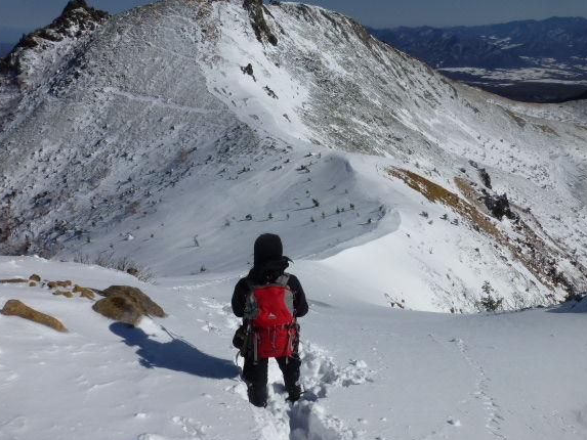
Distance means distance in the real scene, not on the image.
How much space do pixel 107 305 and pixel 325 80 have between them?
36.2 m

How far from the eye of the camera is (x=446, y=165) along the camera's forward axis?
122 feet

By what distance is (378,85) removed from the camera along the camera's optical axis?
46202 mm

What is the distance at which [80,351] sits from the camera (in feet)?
14.1

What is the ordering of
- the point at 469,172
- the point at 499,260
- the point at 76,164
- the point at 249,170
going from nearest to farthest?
the point at 499,260 < the point at 249,170 < the point at 76,164 < the point at 469,172

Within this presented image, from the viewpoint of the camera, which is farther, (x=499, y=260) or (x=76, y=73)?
(x=76, y=73)

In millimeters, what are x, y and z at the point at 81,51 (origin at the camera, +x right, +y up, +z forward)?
(-14469, 11502, 32573)

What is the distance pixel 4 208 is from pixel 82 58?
13323 millimetres

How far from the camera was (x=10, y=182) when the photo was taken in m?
24.3

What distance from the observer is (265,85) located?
32.2 m

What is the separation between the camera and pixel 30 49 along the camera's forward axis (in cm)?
3416

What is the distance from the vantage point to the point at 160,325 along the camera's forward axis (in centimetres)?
563

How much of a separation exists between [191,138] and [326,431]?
22.2m

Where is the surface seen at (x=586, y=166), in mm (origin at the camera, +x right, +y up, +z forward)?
(27622, 5071, 44704)

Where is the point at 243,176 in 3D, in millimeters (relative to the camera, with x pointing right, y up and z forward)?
(-2008, 1744, 19062)

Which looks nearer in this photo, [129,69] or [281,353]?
[281,353]

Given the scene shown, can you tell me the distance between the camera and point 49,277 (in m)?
6.65

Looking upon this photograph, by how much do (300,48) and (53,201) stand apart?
27.2 meters

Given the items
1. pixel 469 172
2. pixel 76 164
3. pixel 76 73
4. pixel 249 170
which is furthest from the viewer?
pixel 469 172

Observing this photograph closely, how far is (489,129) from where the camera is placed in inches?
2057

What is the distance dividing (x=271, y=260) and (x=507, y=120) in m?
57.1

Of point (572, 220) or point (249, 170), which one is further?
point (572, 220)

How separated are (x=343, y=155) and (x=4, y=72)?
2734cm
